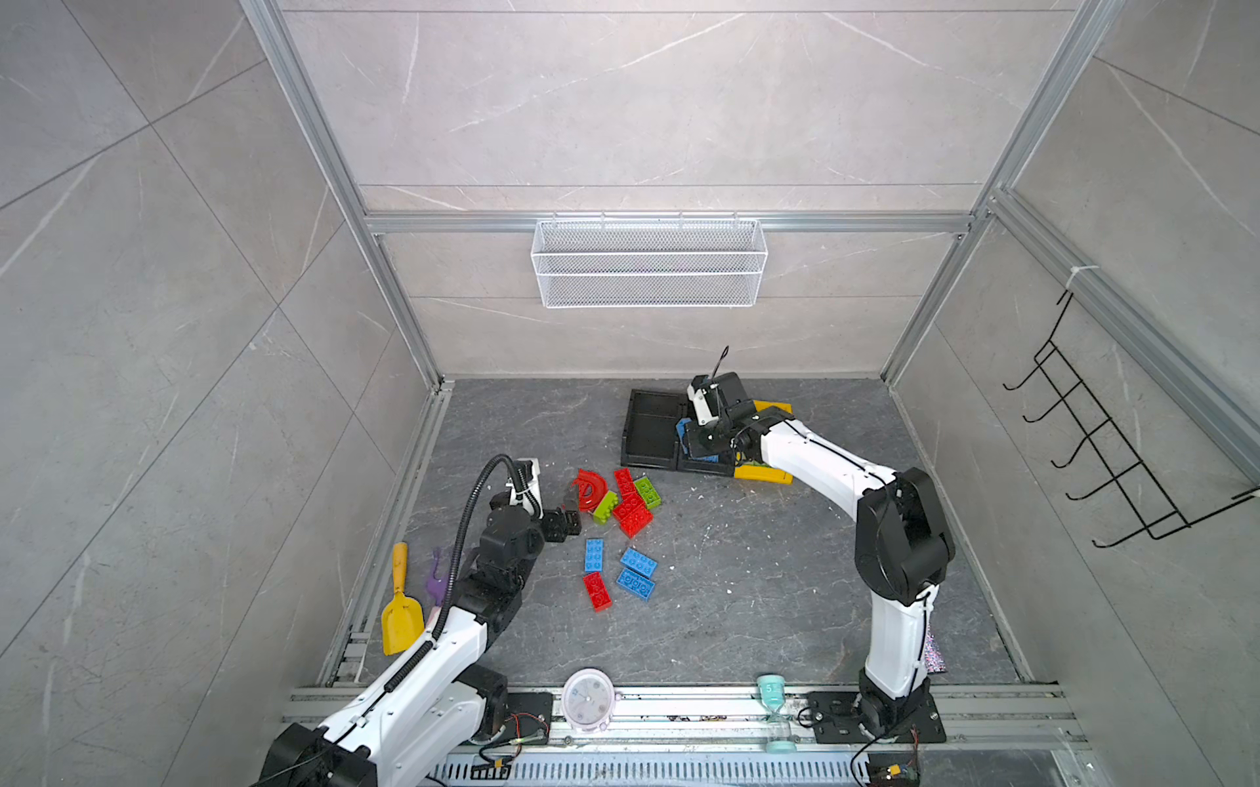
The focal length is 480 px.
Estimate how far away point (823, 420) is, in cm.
115.2
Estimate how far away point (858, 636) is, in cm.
83.5
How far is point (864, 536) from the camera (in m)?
0.535
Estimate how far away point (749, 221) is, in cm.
91.8
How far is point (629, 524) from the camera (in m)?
0.951
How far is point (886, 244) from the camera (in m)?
0.996
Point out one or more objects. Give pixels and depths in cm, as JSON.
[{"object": "blue lego", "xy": [631, 559], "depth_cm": 90.5}, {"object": "white wire mesh basket", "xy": [680, 268], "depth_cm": 95.8}, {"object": "black wire hook rack", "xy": [1106, 440], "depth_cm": 70.7}, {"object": "red lego brick", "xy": [598, 591], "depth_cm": 86.5}, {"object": "blue lego", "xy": [595, 549], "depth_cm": 91.8}, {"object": "green lego beside arch", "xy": [608, 503], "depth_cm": 96.9}]
